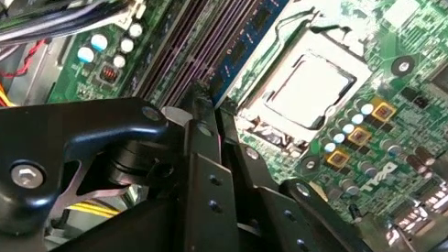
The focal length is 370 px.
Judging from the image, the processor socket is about 6 centimeters long.
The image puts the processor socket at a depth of 19 centimeters.
